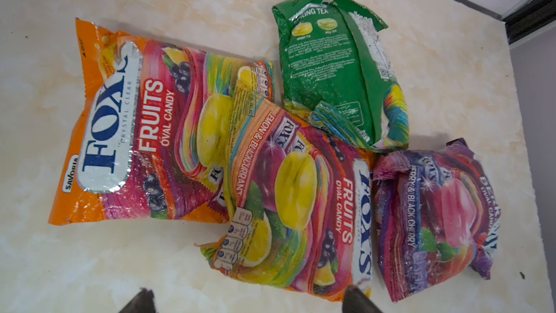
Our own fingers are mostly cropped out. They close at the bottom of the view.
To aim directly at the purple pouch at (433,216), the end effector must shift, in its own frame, down.
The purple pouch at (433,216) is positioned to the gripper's right.
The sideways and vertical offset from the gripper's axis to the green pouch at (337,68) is 7.5 centimeters right and 6.6 centimeters up.
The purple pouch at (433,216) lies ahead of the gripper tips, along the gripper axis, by 9.3 centimeters.
